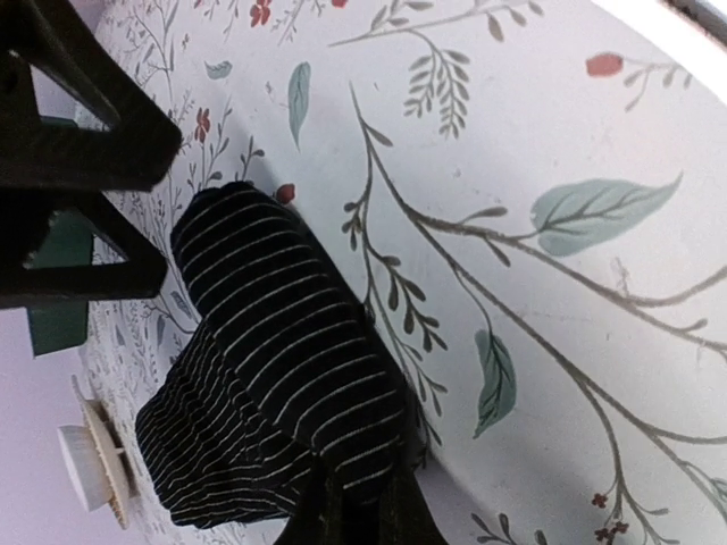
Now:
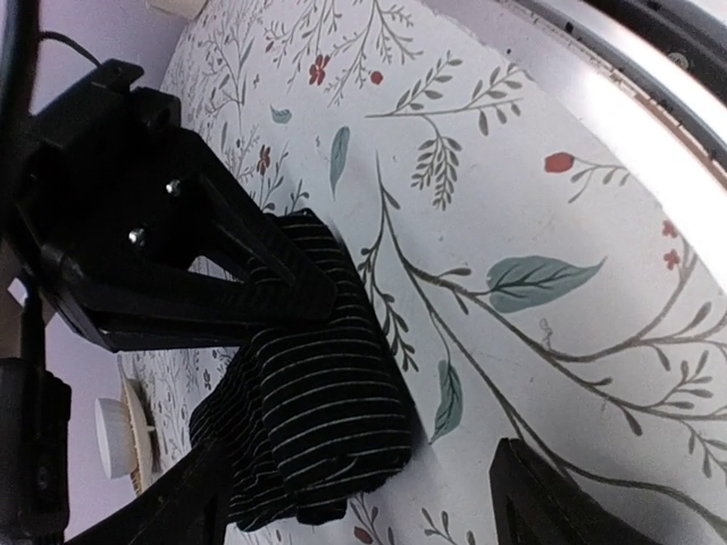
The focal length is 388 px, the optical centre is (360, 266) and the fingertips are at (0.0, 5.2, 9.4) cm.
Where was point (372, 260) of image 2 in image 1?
[361, 216]
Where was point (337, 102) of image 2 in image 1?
[290, 38]
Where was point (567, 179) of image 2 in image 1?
[619, 84]
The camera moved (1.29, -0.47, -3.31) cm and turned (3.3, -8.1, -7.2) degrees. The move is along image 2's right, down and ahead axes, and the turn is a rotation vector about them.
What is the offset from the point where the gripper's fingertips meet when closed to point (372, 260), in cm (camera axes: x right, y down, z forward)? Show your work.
In image 1: (361, 216)
Lens distortion: small
Without the rotation = (361, 216) rotated by (-3.3, 8.1, 7.2) degrees = (421, 242)
Disparity in x = 421 - 372 = 49 px
Pixels from centre = 421 - 360 = 61 px
Depth = (focal length * move right - pixels from centre * move ahead) / disparity = (388 * 1.29 - 61 * (-3.31)) / 49 = (500.52 - (-201.91)) / 49 = 702.43 / 49 = 14.3 cm
Right of the camera = (x - centre x) * depth / focal length = (372 - 360) * 14.3 / 388 = 0.4 cm
Down from the camera = (y - centre y) * depth / focal length = (260 - 266) * 14.3 / 388 = -0.2 cm
Offset = (right, down, depth) - fingertips = (0.4, -0.2, 14.3) - (0.0, 5.2, 9.4) = (0.4, -5.4, 4.9) cm
Is that point where the fingertips would close? no
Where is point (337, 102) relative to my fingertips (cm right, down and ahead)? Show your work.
In image 1: (290, 38)
Lens distortion: too large to triangulate
Depth ≈ 16.4 cm
Right of the camera ≈ -1.0 cm
Down from the camera ≈ -7.4 cm
Offset = (right, down, depth) - fingertips = (-1.0, -7.4, 16.4) - (0.0, 5.2, 9.4) = (-1.0, -12.6, 7.0) cm
Is that point where the fingertips would close? no
